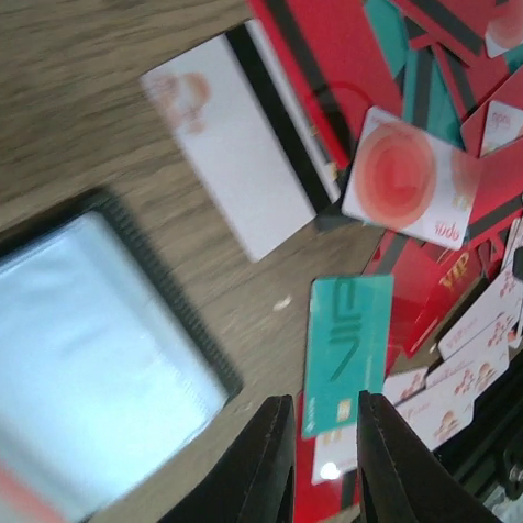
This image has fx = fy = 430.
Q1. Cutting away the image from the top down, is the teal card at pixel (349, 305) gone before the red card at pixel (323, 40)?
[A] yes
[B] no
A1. B

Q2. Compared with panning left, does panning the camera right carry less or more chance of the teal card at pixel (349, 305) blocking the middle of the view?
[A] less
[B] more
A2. B

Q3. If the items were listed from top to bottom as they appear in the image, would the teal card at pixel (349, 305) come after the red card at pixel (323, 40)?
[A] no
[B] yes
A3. B

